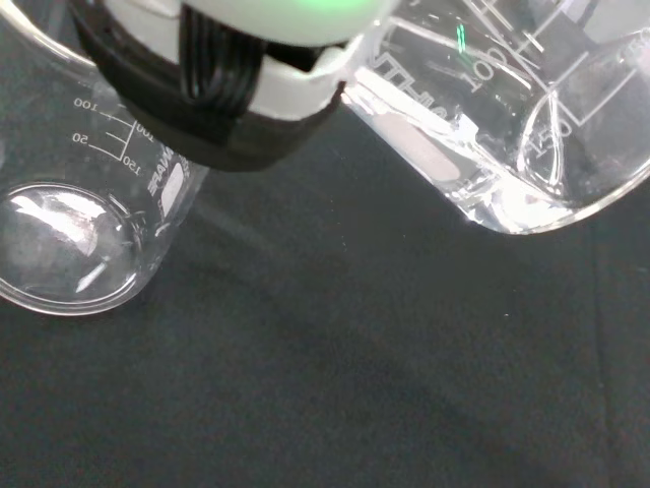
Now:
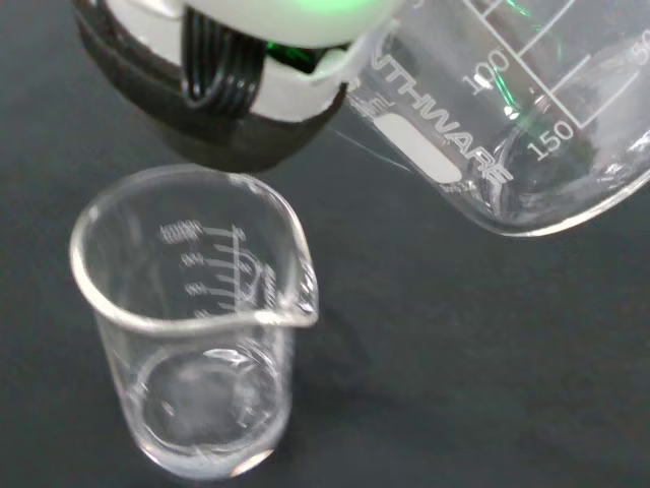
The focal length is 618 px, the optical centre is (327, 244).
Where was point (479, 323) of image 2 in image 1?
[366, 250]
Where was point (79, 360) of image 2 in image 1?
out of view
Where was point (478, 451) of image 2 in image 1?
[344, 364]
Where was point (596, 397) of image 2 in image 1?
[456, 344]
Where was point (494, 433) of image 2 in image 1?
[361, 351]
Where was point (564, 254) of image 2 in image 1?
[449, 215]
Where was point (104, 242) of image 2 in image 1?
out of view
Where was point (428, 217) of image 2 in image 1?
[336, 139]
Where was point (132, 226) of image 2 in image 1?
out of view
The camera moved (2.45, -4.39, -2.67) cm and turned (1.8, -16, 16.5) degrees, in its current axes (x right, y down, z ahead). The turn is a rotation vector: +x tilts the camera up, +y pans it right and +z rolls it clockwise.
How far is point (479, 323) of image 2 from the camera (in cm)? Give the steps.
Same point in image 1: (366, 250)
Lens distortion: small
Corrected for the turn = (366, 250) rotated by (-1.8, 16, -16.5) degrees = (548, 232)
Disparity in y = 232 - 323 = -91 px
Pixels from centre = 232 - 244 = -12 px
Depth = (focal length * move down - pixels from centre * move ahead) / disparity = (618 * (-4.39) - (-12) * (-2.67)) / (-91) = (-2713.02 - 32.04) / (-91) = -2745.06 / (-91) = 30.2 cm
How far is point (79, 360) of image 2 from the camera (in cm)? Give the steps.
Same point in image 1: out of view, so can't triangulate
Depth by eye ~ 26.9 cm
